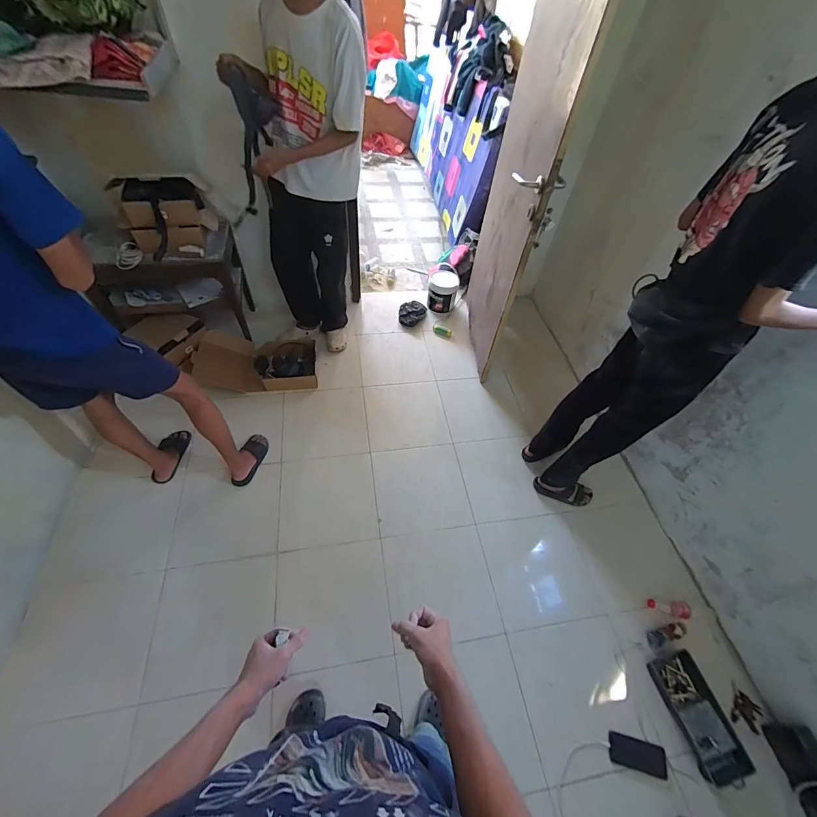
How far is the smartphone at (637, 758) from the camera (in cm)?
115.0
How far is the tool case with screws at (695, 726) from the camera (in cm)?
118.8
